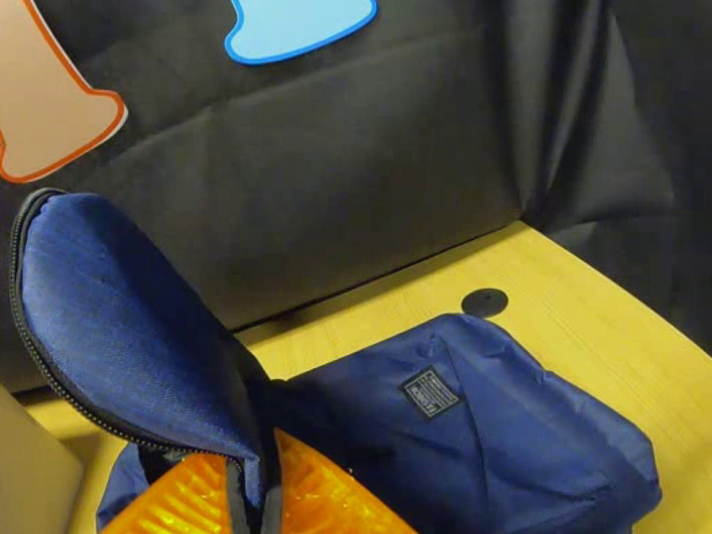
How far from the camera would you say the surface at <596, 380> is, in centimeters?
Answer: 39.7 centimeters from the camera.
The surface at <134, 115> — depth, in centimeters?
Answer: The depth is 40.2 centimeters.
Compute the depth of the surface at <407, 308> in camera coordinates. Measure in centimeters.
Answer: About 58.1 centimeters from the camera.
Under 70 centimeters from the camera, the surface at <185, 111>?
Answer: Yes
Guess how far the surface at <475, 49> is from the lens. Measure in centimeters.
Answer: 50.6 centimeters, roughly.
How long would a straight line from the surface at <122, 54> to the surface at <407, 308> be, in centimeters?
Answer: Around 48.3 centimeters, point to point.
